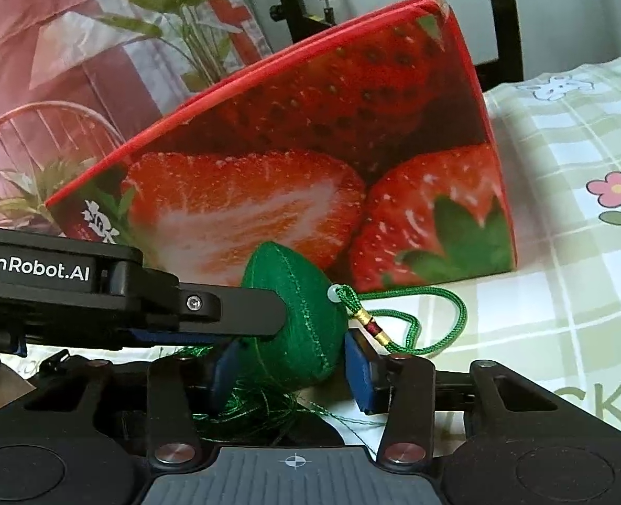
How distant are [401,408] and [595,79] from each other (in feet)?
1.36

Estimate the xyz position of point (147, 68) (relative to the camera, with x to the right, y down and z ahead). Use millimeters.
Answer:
(-348, -396, 727)

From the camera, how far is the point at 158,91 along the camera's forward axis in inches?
29.62

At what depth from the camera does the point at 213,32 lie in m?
0.84

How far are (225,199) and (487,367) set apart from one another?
0.494 ft

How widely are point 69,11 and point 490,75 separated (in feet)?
3.14

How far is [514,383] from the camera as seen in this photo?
0.08m

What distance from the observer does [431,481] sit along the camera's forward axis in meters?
0.05

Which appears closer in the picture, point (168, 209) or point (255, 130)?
point (255, 130)

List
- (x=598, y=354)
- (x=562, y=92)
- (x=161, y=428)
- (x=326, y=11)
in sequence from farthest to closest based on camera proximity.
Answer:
(x=326, y=11) > (x=562, y=92) > (x=598, y=354) > (x=161, y=428)

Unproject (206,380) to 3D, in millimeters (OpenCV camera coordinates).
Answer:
(-26, 32, 93)

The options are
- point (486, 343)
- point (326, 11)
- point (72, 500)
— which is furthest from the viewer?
point (326, 11)

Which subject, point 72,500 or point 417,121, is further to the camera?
point 417,121

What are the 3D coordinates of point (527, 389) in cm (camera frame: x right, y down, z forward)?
(4.9, 3.1, 7.5)

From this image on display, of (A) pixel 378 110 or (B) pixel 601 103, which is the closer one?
(A) pixel 378 110

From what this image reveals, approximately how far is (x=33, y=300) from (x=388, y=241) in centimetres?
15.0

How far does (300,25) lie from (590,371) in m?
1.12

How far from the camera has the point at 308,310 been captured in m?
0.14

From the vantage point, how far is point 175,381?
3.20 inches

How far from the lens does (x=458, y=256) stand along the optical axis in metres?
0.18

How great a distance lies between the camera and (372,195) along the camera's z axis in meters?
0.17

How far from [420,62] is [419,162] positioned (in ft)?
0.14

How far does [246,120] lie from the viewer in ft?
0.54
